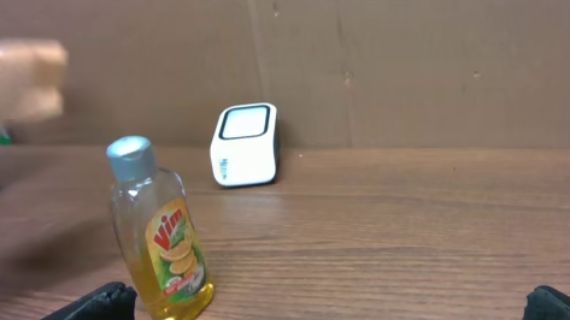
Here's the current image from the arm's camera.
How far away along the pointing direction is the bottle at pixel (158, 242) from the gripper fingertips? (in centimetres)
It's 17.8 cm.

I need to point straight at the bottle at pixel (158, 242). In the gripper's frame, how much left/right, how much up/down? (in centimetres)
It's 14.3 cm left and 11.4 cm down.

